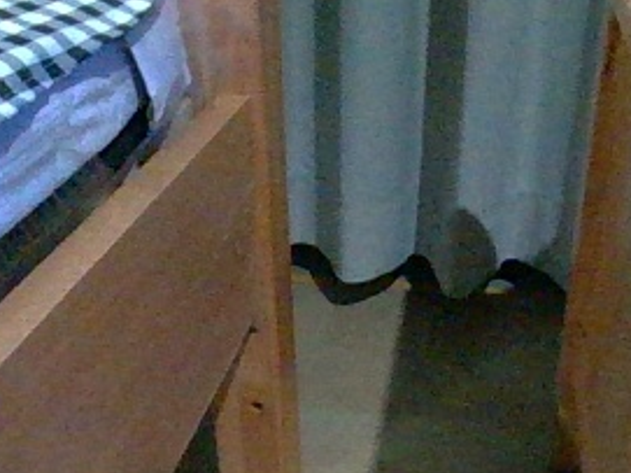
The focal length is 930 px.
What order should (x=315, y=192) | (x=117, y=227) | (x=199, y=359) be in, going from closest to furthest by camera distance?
(x=117, y=227), (x=199, y=359), (x=315, y=192)

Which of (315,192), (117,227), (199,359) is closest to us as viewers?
(117,227)

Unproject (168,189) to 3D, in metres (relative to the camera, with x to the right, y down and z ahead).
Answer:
(-0.074, -0.023, 0.491)

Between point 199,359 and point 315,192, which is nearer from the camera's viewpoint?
point 199,359

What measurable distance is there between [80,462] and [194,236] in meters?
0.164

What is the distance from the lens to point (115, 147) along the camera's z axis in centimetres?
50.2

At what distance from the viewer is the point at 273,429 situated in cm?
74.5

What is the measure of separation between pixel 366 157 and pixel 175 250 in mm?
585

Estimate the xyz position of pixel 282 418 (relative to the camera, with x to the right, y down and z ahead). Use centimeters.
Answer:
(-2.6, 14.8, 75.2)

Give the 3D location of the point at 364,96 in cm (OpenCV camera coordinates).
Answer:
(5.5, -15.0, 103.4)

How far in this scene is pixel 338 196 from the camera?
111.0 cm

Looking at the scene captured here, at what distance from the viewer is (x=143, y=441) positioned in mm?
470

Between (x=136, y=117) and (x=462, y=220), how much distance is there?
0.635 meters

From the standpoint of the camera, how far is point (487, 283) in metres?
1.192

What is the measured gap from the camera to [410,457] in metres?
0.892

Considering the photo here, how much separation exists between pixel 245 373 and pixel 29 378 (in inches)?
14.59

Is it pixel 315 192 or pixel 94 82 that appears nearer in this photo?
pixel 94 82

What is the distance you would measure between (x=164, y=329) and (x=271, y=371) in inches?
9.22

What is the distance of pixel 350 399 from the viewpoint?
0.990m

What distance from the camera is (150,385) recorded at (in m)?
0.475

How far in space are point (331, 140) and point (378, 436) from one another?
0.354 metres

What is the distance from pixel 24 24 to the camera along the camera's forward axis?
0.425m
